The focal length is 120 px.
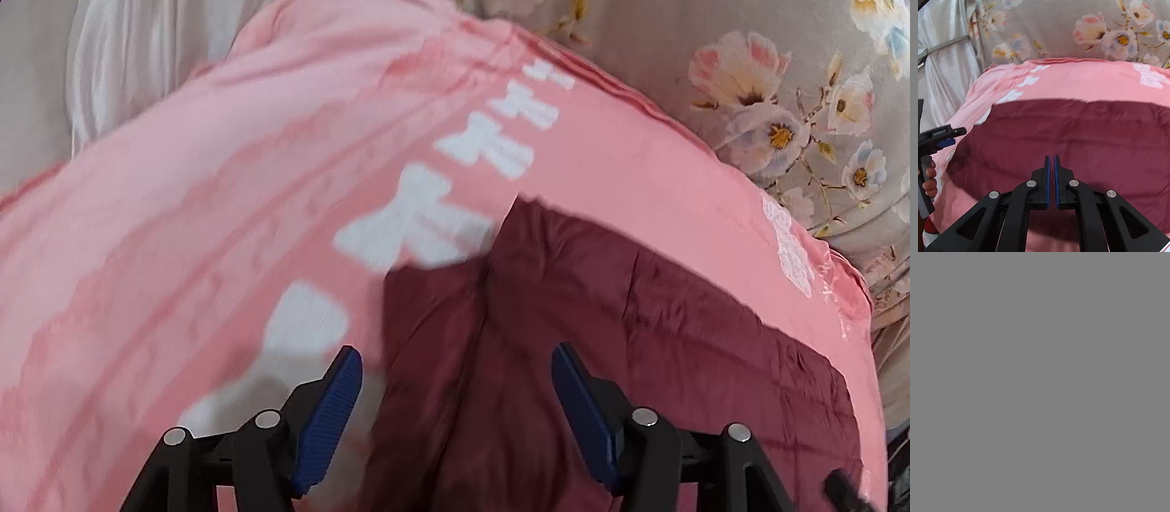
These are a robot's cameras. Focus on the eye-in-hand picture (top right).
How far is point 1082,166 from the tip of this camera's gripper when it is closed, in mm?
45

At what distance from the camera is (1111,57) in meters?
0.504

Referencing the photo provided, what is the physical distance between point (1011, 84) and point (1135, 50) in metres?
0.702

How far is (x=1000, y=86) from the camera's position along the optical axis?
58.0 centimetres

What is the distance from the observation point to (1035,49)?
61.6 centimetres

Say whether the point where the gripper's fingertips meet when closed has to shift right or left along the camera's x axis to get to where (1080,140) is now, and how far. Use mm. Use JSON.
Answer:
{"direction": "right", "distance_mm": 45}

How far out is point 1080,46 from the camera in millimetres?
509

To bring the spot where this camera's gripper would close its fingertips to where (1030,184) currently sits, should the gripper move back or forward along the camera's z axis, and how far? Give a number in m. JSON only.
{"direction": "back", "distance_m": 0.055}

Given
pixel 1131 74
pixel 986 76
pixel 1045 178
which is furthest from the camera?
pixel 986 76

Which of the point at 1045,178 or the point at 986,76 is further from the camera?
the point at 986,76

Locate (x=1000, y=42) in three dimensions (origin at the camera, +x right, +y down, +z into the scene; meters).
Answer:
(-0.293, -0.541, 0.609)

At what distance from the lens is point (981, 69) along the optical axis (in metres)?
0.712

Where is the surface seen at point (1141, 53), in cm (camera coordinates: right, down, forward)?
(52.0, -41.1, 40.1)

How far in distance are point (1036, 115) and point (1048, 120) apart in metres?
0.034

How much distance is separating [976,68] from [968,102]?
28.0cm

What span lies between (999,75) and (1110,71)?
0.576m

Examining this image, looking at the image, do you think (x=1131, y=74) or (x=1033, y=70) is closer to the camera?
(x=1131, y=74)

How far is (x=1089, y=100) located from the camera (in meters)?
0.327

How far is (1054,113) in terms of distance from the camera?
23.5 centimetres

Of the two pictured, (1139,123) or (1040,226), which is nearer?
(1040,226)

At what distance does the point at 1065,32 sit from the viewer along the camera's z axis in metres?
0.463

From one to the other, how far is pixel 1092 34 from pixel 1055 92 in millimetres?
379

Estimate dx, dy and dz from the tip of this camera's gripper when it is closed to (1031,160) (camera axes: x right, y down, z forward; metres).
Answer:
(-0.030, 0.011, 0.050)

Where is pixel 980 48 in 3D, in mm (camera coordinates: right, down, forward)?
(-439, -524, 602)

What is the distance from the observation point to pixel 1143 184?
3.84 inches

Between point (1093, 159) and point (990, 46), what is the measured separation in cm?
87.8

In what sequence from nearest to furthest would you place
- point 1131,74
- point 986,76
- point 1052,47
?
point 1131,74 < point 1052,47 < point 986,76
